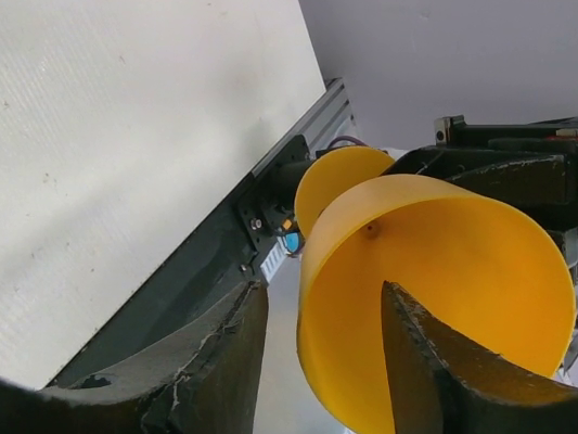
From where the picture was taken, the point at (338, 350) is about 15.8 centimetres away.
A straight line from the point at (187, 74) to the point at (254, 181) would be 14.7 centimetres long.
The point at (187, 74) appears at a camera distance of 49.3 centimetres.
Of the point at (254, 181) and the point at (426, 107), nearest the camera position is the point at (254, 181).
